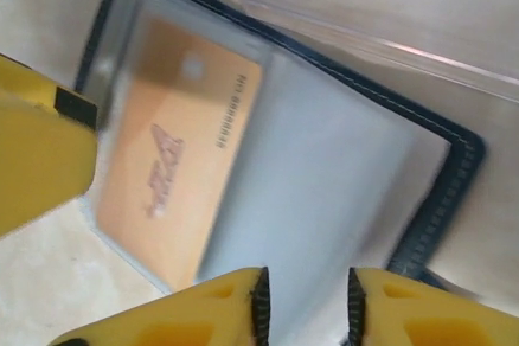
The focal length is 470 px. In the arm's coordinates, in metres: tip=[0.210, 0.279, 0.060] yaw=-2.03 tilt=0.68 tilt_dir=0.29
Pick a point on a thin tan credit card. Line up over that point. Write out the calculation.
Thin tan credit card: at (192, 91)
Where the gripper would land: (393, 237)
Offset right in the picture ≈ -0.068 m
Offset up in the picture ≈ 0.045 m
Picture right, in the arm's axes = (cos(yaw), sin(yaw)) = (cos(-2.03), sin(-2.03)) = (-0.443, -0.896)
Picture up, in the arm's axes = (-sin(yaw), cos(yaw)) = (0.896, -0.443)
Move = offset right × picture right + offset up × picture up = -0.068 × (-0.443, -0.896) + 0.045 × (0.896, -0.443) = (0.070, 0.041) m
Goal = tip + move = (0.210, 0.279) + (0.070, 0.041) = (0.280, 0.320) m
Distance to move = √(0.070² + 0.041²) = 0.081 m
Already lined up (within 0.02 m)? 0.081 ≥ 0.02, so no
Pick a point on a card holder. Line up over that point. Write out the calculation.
Card holder: at (347, 174)
Where the gripper would land: (393, 237)
Offset right in the picture ≈ -0.014 m
Offset up in the picture ≈ 0.018 m
Picture right, in the arm's axes = (cos(yaw), sin(yaw)) = (cos(-2.03), sin(-2.03)) = (-0.443, -0.896)
Picture up, in the arm's axes = (-sin(yaw), cos(yaw)) = (0.896, -0.443)
Move = offset right × picture right + offset up × picture up = -0.014 × (-0.443, -0.896) + 0.018 × (0.896, -0.443) = (0.022, 0.005) m
Goal = tip + move = (0.210, 0.279) + (0.022, 0.005) = (0.232, 0.284) m
Distance to move = √(0.022² + 0.005²) = 0.023 m
Already lined up (within 0.02 m)? 0.023 ≥ 0.02, so no
